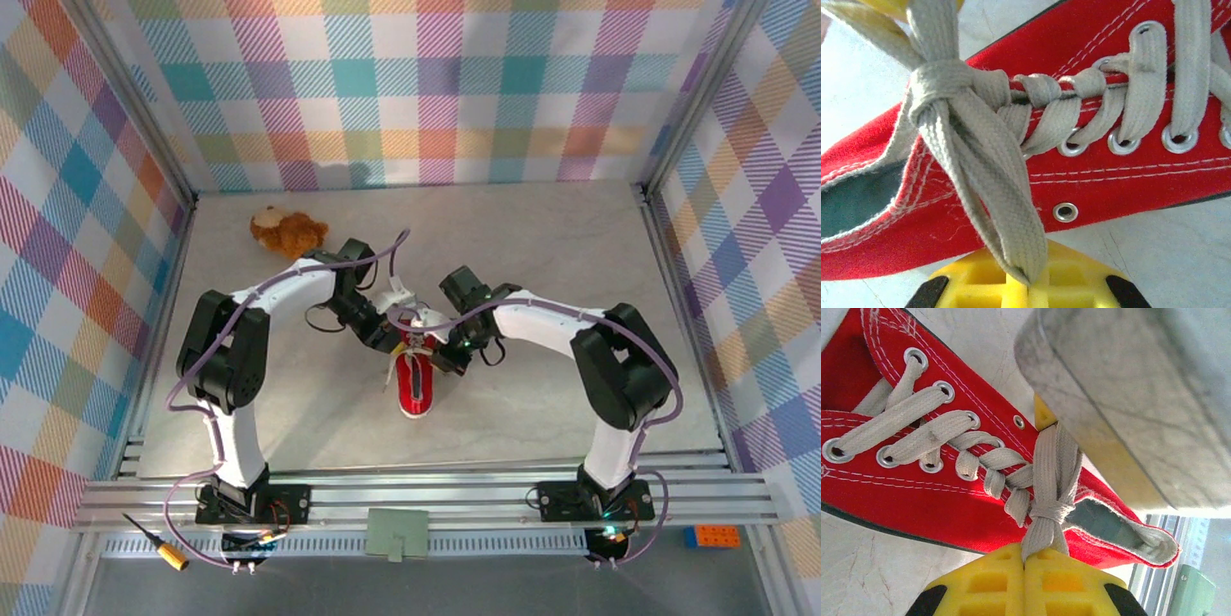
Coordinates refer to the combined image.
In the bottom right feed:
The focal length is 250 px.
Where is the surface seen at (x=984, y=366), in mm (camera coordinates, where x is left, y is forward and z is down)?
(24, 158, -60)

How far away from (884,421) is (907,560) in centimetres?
8.2

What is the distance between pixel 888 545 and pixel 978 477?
67 millimetres

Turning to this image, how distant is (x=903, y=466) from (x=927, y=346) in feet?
0.165

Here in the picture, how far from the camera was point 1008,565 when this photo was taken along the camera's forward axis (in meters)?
0.074

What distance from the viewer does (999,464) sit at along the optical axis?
0.104 m

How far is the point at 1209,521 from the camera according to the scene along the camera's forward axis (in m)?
0.364

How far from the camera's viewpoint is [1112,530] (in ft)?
0.466

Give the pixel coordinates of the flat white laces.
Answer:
(1046, 468)

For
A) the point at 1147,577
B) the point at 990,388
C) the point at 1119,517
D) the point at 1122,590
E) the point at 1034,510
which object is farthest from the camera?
the point at 1147,577

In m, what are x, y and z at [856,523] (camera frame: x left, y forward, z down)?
(0.081, 0.121, 0.030)

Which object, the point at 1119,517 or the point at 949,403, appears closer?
the point at 949,403

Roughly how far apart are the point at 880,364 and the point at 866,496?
51 mm

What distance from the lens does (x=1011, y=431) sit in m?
0.121

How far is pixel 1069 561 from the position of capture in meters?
0.075

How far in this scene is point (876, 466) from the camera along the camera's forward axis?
0.318 feet

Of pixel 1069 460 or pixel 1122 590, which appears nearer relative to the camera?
pixel 1122 590

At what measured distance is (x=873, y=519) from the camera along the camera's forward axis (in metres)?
0.106
